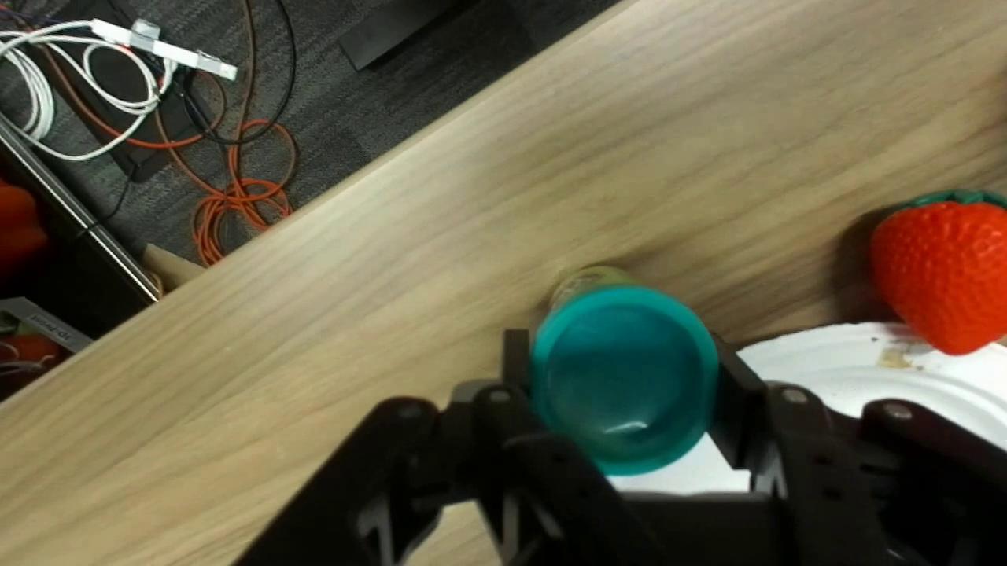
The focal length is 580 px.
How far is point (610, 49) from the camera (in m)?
0.184
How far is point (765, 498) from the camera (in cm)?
9.8
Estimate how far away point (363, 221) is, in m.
0.202
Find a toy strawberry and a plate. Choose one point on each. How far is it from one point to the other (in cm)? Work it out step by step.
Toy strawberry: at (938, 242), depth: about 16.3 cm
Plate: at (865, 362), depth: about 19.0 cm
Gap in the image plane: about 3.8 cm
Depth gap = 19.0 - 16.3 = 2.7 cm
Total distance = sqrt(gap in the image plane^2 + depth gap^2) = sqrt(3.8^2 + 2.7^2) = 4.7 cm
